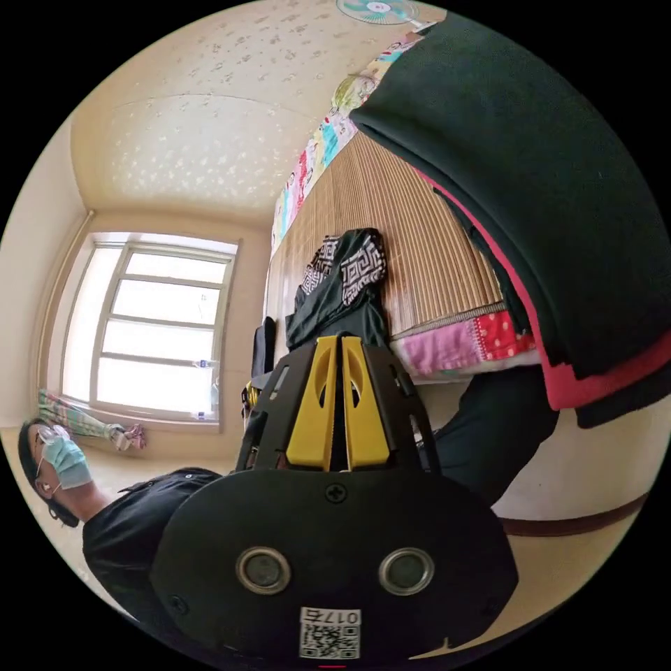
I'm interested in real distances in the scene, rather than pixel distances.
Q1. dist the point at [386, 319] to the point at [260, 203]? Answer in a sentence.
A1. It's about 2.09 m.

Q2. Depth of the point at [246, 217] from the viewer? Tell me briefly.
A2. Close to 1.82 m.

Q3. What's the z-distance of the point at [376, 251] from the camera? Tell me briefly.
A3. Approximately 0.39 m.

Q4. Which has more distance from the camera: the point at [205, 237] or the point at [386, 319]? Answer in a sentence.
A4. The point at [205, 237] is deeper.

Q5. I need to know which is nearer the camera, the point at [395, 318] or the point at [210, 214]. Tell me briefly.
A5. Looks like the point at [395, 318].

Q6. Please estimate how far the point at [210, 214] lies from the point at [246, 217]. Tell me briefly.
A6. Approximately 0.44 m.

